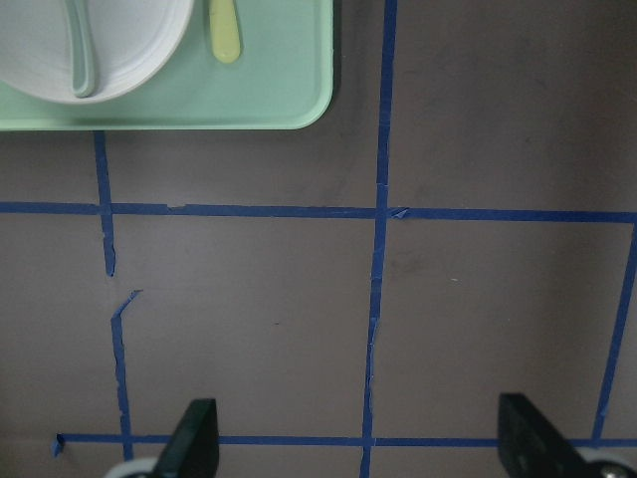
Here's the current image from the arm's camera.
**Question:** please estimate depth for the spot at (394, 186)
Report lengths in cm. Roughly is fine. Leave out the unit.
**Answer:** 40

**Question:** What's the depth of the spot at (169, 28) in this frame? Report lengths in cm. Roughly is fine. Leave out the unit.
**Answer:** 36

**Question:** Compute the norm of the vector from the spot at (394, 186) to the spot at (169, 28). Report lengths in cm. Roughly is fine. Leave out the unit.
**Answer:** 22

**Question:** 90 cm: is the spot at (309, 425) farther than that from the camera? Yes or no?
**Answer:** No.

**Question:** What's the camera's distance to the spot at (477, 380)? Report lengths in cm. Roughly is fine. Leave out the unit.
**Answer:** 45

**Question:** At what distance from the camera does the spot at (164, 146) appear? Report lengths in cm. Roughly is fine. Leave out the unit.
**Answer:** 39

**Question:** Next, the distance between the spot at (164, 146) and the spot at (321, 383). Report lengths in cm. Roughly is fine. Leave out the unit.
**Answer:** 26

